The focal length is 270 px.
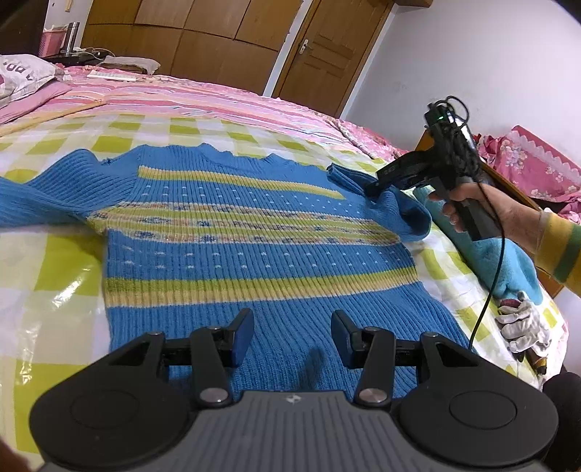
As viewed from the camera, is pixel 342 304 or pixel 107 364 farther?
pixel 342 304

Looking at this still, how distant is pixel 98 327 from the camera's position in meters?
0.133

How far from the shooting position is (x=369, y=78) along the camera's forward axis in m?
2.655

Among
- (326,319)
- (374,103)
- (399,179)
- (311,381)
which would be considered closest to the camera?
(311,381)

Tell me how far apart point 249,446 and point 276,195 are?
0.983ft

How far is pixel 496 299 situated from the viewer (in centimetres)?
38.2

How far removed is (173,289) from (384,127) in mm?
2872

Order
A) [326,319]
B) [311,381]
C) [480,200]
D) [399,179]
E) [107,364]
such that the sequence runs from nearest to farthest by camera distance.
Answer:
1. [107,364]
2. [311,381]
3. [326,319]
4. [480,200]
5. [399,179]

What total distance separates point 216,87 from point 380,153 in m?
0.747

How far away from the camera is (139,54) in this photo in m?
1.413

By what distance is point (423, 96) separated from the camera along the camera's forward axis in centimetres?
203.6

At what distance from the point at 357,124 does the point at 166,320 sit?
3.247m

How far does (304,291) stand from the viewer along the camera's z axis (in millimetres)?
223

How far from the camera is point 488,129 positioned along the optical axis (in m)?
1.520

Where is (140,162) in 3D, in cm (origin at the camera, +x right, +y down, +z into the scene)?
(-16.9, -9.9, 25.5)

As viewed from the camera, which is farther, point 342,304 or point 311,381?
point 342,304

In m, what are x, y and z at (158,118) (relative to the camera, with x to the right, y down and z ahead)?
(-0.270, -0.269, 0.450)

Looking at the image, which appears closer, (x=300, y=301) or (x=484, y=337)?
(x=300, y=301)

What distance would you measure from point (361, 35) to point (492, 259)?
318.6 centimetres

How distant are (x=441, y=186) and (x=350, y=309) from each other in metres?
0.228

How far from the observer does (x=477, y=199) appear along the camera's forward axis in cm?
27.8

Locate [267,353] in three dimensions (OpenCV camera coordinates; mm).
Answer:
(-16, 65, 164)

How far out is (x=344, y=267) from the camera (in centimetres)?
26.6
